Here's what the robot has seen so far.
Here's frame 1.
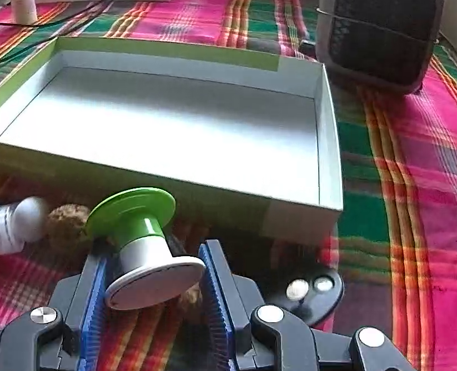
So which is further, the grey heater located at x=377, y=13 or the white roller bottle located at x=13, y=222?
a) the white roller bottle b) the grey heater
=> b
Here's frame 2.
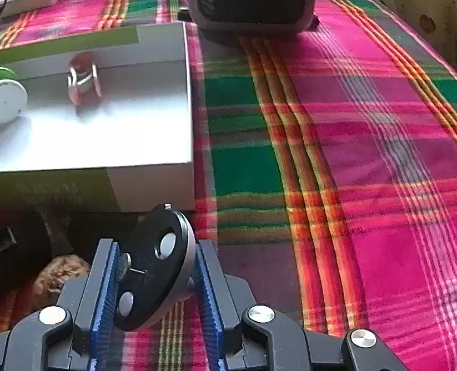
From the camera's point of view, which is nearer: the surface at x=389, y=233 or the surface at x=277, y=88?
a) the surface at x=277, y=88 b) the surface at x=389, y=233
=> b
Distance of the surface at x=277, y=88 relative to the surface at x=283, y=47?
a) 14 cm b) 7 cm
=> b
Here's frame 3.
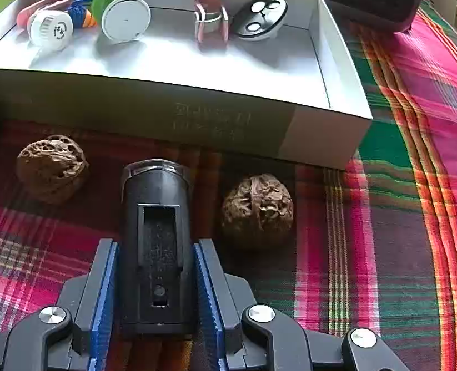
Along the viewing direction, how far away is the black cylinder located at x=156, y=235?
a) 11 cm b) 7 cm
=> a
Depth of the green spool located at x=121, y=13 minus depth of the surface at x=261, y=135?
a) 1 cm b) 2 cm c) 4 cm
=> c
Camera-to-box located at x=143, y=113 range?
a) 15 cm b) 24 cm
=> a
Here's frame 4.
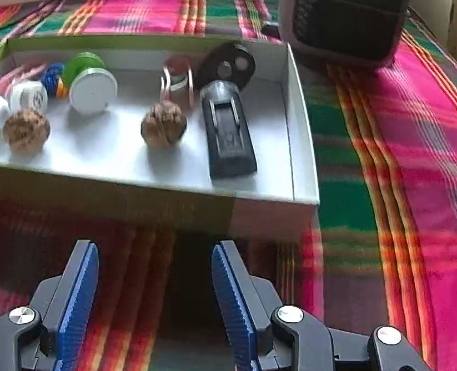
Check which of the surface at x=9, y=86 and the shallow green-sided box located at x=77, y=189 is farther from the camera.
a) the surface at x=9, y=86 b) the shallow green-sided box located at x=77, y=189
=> a
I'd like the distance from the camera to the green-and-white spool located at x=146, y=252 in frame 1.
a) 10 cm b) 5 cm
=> a
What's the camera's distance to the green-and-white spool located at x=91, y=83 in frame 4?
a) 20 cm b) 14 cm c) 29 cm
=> a
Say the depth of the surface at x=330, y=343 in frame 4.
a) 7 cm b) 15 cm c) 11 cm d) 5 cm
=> a
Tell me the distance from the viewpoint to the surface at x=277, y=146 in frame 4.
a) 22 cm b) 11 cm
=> a
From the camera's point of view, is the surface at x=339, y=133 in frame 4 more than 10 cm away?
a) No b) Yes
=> b
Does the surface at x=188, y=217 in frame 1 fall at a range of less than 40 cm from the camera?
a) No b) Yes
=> b
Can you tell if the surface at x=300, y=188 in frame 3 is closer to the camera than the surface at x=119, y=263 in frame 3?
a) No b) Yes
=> a
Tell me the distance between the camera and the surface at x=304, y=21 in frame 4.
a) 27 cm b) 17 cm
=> a
